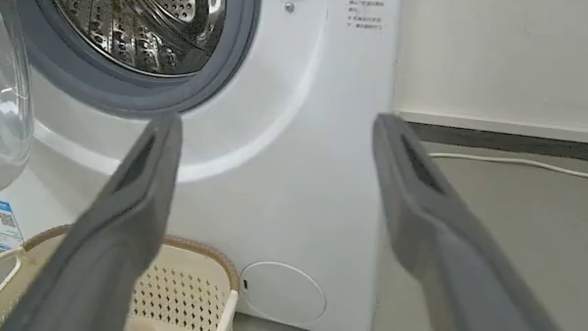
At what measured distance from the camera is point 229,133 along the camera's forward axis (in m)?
0.521

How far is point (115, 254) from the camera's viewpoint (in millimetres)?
77

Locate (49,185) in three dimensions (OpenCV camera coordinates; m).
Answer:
(-0.330, 0.027, 0.634)

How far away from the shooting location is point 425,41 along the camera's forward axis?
3.011 ft

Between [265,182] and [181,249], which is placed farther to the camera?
[181,249]

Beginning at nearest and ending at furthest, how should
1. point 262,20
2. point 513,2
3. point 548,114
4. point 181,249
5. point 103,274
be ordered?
point 103,274
point 262,20
point 181,249
point 513,2
point 548,114

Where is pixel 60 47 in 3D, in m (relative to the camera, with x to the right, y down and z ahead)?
(-0.289, -0.145, 0.561)

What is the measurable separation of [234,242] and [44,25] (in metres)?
0.353

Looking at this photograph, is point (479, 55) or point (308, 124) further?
point (479, 55)

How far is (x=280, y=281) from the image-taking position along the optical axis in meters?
0.613

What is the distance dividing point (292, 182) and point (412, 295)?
33.3cm

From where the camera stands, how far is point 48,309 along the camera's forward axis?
0.218 ft

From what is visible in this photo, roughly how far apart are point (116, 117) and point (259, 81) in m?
0.197

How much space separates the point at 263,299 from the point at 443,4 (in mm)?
608

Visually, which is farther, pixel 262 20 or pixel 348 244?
pixel 348 244

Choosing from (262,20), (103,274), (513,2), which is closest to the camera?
(103,274)

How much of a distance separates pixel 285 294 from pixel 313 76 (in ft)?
1.005

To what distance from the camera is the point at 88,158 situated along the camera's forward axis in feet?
1.948

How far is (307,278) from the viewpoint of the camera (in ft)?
1.962

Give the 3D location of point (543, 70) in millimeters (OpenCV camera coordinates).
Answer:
(461, -177, 893)

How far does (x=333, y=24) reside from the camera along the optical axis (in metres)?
0.403

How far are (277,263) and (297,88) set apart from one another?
23.2 centimetres

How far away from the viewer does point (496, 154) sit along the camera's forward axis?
1.000 metres
